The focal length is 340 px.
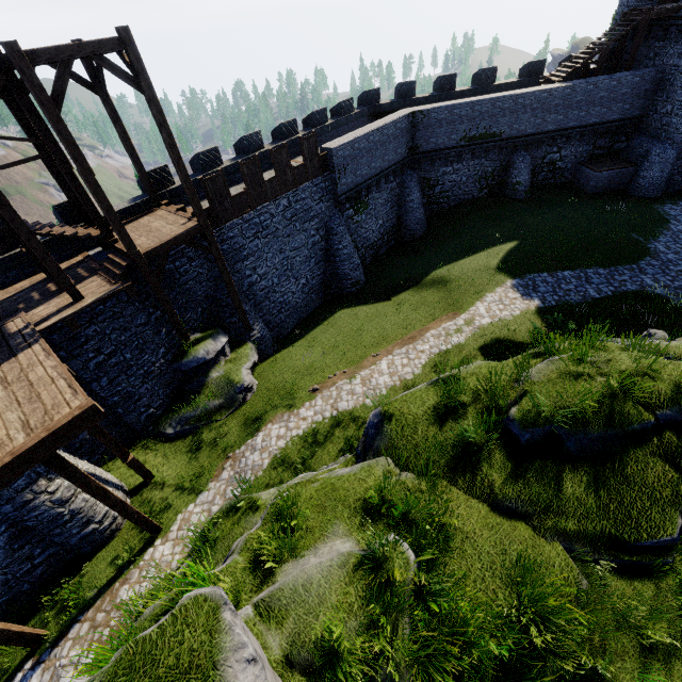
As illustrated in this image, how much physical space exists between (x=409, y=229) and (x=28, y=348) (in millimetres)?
24067

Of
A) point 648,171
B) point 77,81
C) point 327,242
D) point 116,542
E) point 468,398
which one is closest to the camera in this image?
point 468,398

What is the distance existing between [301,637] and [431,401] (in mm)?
5346

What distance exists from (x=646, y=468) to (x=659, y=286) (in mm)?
15093

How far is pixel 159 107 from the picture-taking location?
11.4m

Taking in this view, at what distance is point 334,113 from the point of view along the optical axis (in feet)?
79.7

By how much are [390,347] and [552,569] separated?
11.8m

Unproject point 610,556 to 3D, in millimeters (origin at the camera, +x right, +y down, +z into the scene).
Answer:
(4704, 3772, 5961)

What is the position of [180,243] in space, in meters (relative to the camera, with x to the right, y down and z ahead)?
(-6.44, -3.92, 13.70)

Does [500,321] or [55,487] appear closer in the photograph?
[55,487]

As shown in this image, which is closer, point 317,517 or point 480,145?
point 317,517

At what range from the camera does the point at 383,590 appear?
16.5 ft

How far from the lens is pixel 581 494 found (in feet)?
20.7

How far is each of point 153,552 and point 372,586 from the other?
380 inches

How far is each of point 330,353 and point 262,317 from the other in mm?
4973

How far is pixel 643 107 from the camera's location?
23.6 metres

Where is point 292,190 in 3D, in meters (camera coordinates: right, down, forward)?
(-2.60, -8.10, 18.31)

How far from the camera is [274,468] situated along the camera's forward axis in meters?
12.5

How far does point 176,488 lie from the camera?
13086 millimetres

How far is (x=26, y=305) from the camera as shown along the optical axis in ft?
40.7

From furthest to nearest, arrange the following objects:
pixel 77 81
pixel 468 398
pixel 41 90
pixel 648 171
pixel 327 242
pixel 648 171 > pixel 327 242 > pixel 77 81 > pixel 41 90 > pixel 468 398

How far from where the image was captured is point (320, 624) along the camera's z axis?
15.8 ft

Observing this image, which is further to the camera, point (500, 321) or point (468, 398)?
point (500, 321)
